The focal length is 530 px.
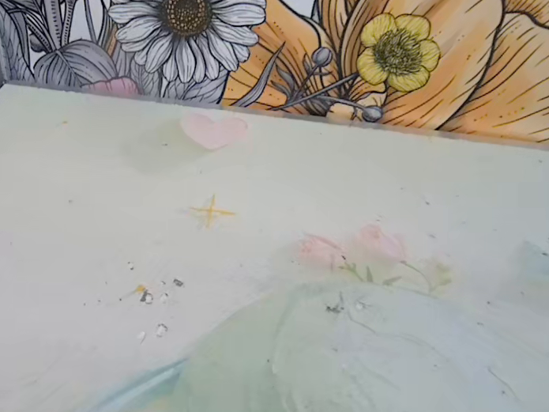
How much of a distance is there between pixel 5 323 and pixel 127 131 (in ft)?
0.600

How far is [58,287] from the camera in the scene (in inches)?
10.49

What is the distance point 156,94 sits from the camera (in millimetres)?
474

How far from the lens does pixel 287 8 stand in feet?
1.414

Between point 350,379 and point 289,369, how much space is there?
0.027 metres

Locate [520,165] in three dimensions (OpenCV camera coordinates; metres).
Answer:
(0.161, -0.026, 0.417)

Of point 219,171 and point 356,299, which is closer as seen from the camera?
point 356,299

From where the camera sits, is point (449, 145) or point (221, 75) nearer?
point (449, 145)

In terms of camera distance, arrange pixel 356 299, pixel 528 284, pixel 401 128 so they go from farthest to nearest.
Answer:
pixel 401 128 → pixel 528 284 → pixel 356 299

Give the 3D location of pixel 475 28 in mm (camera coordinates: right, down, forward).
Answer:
(138, -121, 436)

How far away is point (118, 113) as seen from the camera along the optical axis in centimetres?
40.9

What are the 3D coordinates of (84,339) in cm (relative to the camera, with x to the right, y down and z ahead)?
(-9.3, 6.1, 24.6)

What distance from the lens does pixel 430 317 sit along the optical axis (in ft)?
0.971

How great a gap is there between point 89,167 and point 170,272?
0.112 metres

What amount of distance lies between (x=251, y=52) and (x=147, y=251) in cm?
21.6

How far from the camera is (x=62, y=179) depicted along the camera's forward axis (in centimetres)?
33.5

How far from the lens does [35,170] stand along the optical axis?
33.9 cm

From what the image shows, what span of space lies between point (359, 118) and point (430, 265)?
0.185 meters

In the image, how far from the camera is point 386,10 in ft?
1.411

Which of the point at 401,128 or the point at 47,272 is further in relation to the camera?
the point at 401,128

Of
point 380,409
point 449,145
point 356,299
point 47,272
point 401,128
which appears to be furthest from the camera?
point 401,128

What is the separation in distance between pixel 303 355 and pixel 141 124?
0.219 metres

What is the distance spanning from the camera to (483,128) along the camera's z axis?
480 mm
